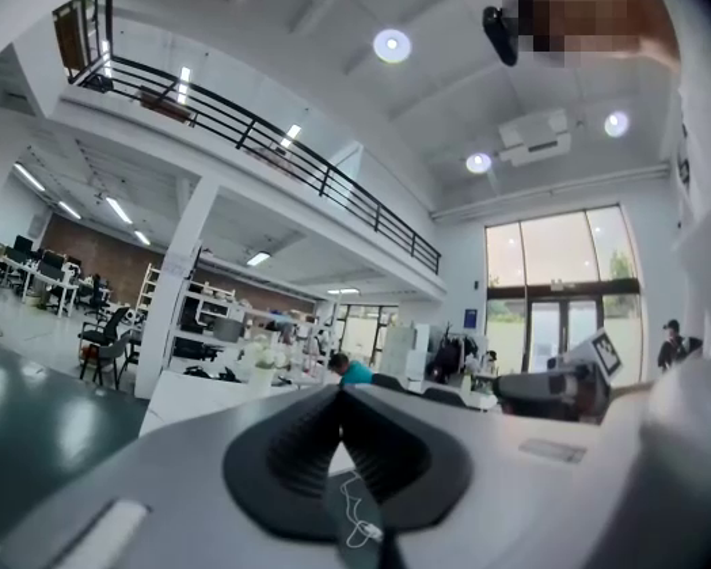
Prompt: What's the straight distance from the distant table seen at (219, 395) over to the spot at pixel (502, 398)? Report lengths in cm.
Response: 96.4

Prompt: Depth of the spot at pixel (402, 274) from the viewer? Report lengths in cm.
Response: 403.8

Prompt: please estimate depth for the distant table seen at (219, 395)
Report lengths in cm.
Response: 69.6

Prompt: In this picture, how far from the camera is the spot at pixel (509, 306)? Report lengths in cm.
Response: 433.7

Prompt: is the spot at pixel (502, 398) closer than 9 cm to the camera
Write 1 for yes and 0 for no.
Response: 0

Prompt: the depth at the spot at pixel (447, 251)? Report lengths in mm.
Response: 5621

